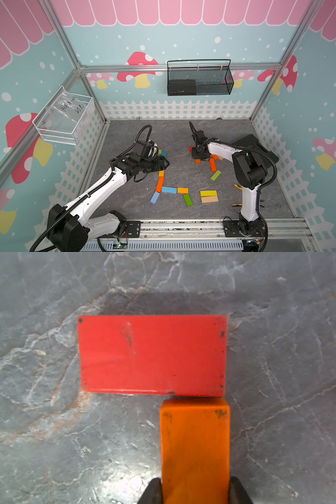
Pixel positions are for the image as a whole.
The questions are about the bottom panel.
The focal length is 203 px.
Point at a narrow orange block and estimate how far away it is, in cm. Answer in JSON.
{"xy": [194, 441], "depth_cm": 8.3}
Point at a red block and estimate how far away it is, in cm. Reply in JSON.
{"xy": [152, 355], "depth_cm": 8.4}
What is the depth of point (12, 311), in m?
0.103
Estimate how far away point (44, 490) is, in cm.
11.4
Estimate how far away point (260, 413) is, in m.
0.099
